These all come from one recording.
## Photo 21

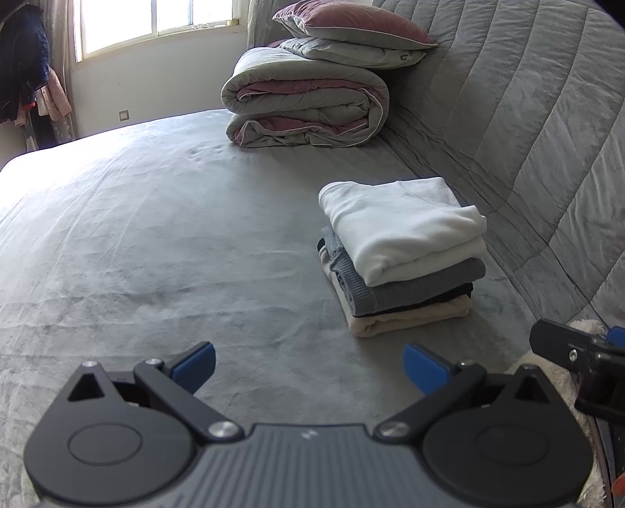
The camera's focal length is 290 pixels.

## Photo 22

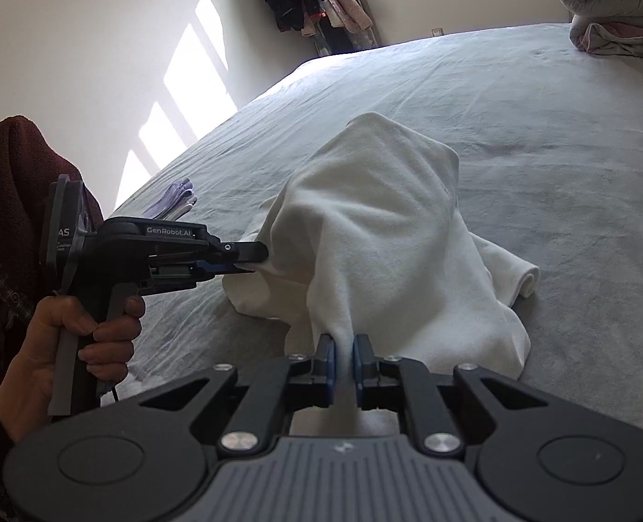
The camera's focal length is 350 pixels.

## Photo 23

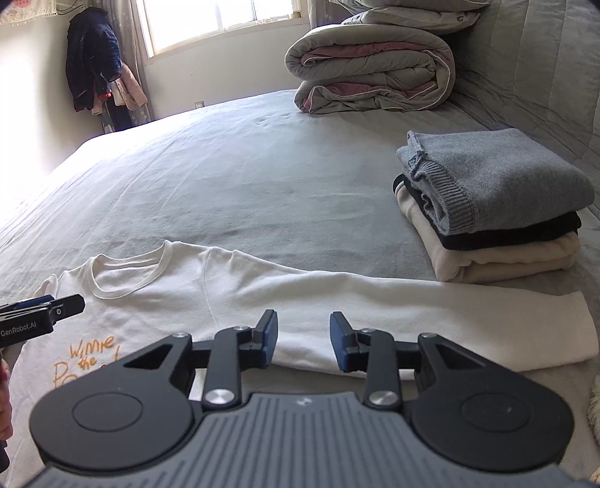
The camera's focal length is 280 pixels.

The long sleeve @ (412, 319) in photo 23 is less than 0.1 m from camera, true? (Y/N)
N
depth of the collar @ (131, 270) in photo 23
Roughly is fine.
roughly 0.33 m
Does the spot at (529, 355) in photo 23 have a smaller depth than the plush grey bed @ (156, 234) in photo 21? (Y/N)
Y
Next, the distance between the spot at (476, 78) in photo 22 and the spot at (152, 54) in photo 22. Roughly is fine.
roughly 1.92 m
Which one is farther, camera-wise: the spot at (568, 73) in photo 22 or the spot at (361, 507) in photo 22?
the spot at (568, 73) in photo 22
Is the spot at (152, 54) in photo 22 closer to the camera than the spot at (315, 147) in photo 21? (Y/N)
N
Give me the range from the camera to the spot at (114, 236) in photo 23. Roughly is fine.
roughly 0.42 m
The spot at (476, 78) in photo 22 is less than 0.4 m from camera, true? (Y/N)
N
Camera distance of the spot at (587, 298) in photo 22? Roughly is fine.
roughly 0.22 m
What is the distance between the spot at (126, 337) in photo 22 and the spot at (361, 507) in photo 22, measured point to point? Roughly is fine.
roughly 0.25 m
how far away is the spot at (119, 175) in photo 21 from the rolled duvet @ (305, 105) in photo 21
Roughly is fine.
roughly 0.60 m
